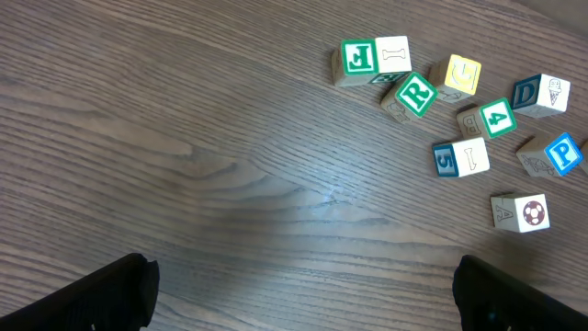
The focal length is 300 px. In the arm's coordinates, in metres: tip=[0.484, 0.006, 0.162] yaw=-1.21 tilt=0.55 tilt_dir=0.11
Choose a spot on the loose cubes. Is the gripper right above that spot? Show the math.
Loose cubes: pixel (459, 120)
Spot straight below the gripper: (265, 219)
Offset right in the picture ≈ 0.183 m
Offset up in the picture ≈ 0.092 m
Picture right, in the arm's axes = (cos(yaw), sin(yaw)) = (cos(-1.21), sin(-1.21)) = (0.353, -0.936)
Picture up, in the arm's axes = (-sin(yaw), cos(yaw)) = (0.936, 0.353)
Move = offset right × picture right + offset up × picture up = 0.183 × (0.353, -0.936) + 0.092 × (0.936, 0.353) = (0.151, -0.139) m
New position = tip + move = (0.484, 0.006) + (0.151, -0.139) = (0.635, -0.133) m
Distance to move = √(0.151² + (-0.139)²) = 0.205 m
Lined up (within 0.02 m)? 0.205 ≥ 0.02, so no
